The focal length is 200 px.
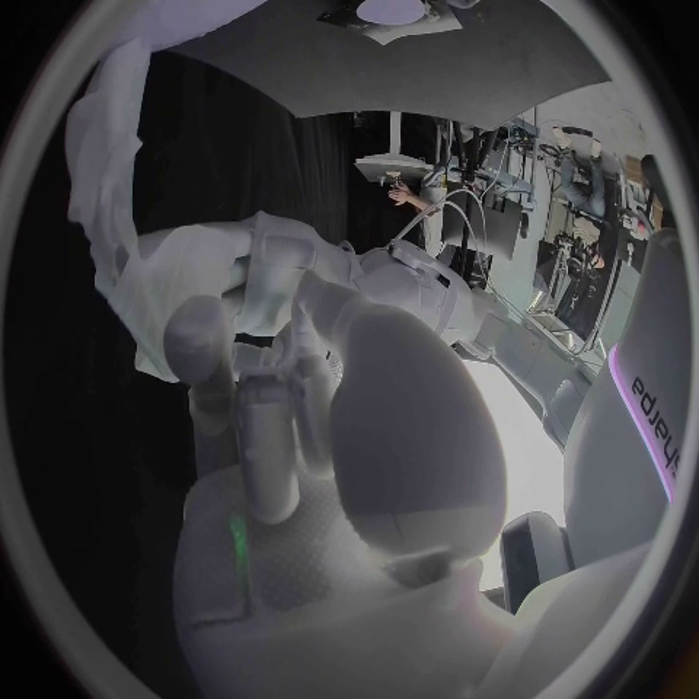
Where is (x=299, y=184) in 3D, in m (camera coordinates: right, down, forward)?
(-0.311, -0.917, 1.164)

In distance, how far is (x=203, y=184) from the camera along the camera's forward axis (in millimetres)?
489

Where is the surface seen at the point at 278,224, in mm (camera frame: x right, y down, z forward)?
(-51, -78, 139)

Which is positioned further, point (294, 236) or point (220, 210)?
point (220, 210)

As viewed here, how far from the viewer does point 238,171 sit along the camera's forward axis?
2.076 feet

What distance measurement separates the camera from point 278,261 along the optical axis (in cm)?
14.0

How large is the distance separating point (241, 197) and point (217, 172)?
0.527 feet

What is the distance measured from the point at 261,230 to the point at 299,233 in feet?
0.101

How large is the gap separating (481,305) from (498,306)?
5.8 cm

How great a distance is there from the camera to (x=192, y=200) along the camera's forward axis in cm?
46.8

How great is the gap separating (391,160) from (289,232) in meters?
1.497

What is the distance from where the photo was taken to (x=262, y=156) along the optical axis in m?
0.757

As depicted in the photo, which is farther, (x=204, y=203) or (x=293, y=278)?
(x=204, y=203)

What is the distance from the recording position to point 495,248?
104.5 centimetres

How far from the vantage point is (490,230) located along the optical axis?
1030 millimetres

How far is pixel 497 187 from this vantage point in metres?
0.966

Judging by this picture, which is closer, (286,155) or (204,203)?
(204,203)

